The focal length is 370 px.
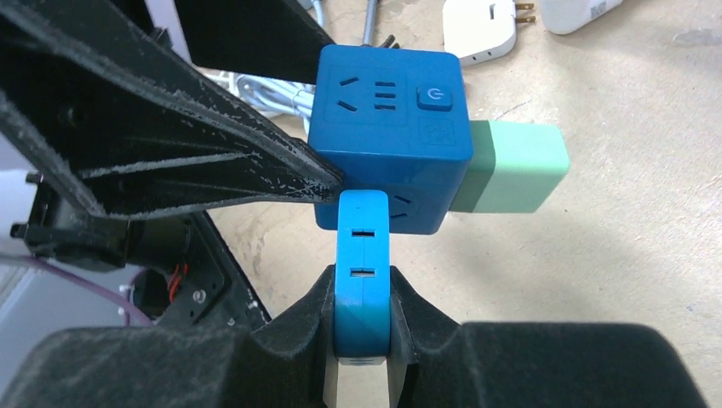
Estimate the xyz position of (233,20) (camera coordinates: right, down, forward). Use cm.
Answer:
(-5.5, -7.8, 15.2)

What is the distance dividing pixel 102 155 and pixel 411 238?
0.739 feet

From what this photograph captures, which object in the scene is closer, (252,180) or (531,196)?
(252,180)

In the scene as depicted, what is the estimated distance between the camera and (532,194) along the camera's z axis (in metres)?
0.159

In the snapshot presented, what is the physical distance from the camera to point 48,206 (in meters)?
0.305

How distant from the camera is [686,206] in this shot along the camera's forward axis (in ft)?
0.708

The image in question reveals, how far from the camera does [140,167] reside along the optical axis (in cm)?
11.2

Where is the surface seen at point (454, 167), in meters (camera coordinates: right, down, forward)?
(0.031, -0.015, 0.131)

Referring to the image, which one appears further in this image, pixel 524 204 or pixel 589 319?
pixel 589 319

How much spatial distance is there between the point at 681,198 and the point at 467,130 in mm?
174

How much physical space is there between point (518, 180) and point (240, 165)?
10.8 cm

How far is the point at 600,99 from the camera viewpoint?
256 mm

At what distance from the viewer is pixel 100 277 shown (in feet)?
1.615

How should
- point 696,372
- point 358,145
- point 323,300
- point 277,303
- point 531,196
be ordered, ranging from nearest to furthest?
point 323,300, point 358,145, point 531,196, point 696,372, point 277,303

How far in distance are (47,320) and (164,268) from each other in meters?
0.315

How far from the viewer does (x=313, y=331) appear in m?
0.079

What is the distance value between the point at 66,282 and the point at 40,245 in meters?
0.329

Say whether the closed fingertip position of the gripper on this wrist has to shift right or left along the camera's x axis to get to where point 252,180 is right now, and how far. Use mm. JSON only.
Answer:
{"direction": "left", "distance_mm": 38}

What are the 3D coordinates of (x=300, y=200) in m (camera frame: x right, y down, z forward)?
(-0.025, -0.003, 0.136)

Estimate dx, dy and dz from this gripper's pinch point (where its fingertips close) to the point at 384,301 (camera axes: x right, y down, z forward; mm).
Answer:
(7, 0, -43)

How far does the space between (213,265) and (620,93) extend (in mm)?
392

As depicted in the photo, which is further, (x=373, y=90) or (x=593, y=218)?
(x=593, y=218)

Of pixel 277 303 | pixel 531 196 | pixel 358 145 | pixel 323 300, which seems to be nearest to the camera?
pixel 323 300

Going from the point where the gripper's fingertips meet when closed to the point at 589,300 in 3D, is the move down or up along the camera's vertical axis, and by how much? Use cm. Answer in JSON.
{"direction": "down", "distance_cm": 3.0}

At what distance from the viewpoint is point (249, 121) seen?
10.8 cm

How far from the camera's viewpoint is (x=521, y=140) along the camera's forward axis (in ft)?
0.495

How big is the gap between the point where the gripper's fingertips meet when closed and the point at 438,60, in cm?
9.3
